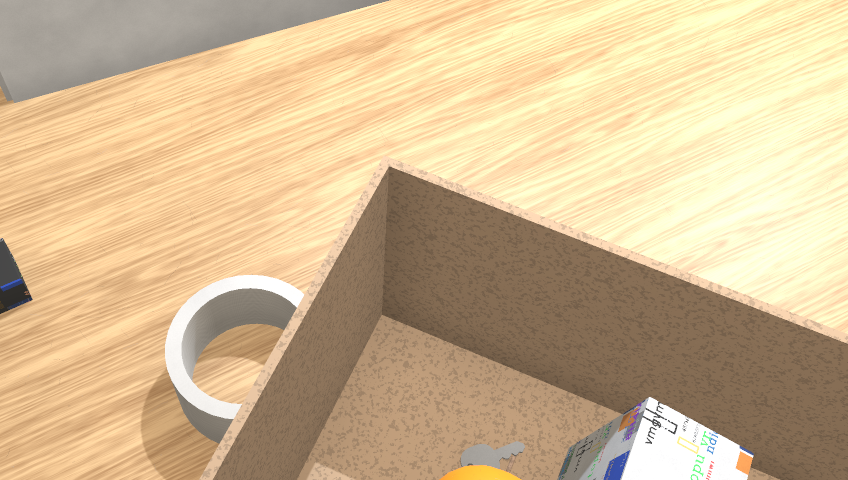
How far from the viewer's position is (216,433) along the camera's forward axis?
1.986 feet

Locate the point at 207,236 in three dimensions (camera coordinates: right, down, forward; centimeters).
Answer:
(-14.8, -0.2, 69.7)

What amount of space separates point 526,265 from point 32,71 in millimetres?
404

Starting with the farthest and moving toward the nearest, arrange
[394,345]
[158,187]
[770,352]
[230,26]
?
[230,26]
[158,187]
[394,345]
[770,352]

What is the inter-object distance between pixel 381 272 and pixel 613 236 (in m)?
0.190

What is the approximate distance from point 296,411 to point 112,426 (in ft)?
0.493

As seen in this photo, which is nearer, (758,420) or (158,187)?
(758,420)

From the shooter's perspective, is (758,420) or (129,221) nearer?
(758,420)

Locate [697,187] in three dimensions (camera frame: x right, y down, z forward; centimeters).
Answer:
(20.0, -3.8, 74.3)

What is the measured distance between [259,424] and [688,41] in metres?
0.512

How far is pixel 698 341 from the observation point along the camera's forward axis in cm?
54.0

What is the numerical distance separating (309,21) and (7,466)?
399 millimetres

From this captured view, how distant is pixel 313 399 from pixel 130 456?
0.130m

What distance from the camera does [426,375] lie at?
649mm

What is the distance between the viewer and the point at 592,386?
0.630 meters

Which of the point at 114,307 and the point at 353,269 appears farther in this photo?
the point at 114,307

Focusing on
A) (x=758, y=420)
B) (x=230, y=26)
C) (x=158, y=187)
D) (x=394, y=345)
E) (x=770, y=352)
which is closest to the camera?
(x=770, y=352)

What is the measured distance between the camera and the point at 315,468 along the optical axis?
0.613m

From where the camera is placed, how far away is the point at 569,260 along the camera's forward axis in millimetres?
529

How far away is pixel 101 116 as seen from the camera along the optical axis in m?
0.746

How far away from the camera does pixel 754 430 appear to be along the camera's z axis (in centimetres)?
59.1

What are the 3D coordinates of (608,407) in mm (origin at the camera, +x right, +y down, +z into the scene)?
(117, 106, 643)

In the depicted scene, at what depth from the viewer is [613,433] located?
1.796ft
